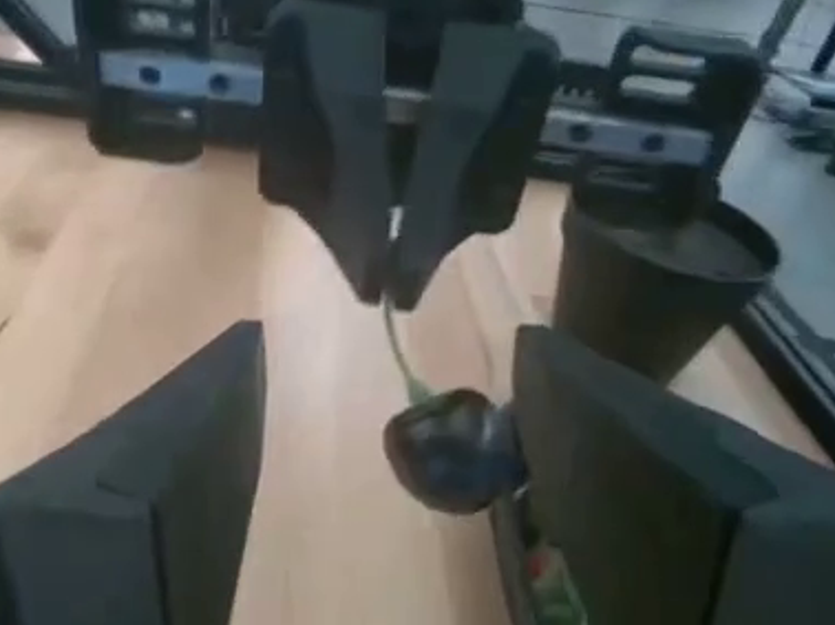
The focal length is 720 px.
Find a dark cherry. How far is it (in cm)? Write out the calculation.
Location: (451, 440)
Endpoints: (429, 397), (483, 506)
Size in pixels = √((483 - 429)² + (506 - 397)²) = 122 px
True size ≈ 2.4 cm
Depth = focal length · true size / size in pixels = 720 · 2.4 / 122 = 14.2 cm
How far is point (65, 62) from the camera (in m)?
0.651
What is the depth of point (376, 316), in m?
0.467
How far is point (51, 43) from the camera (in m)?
0.641
